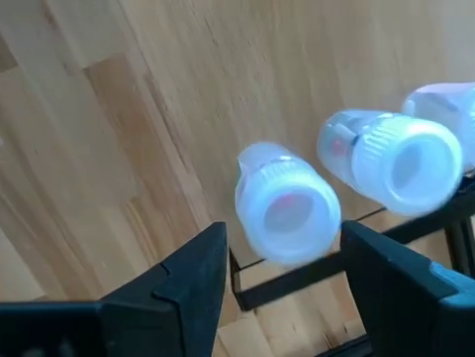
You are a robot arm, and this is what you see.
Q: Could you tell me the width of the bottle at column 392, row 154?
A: I'd put it at 3.1 cm.
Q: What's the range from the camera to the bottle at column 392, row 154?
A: Roughly 10.3 cm.
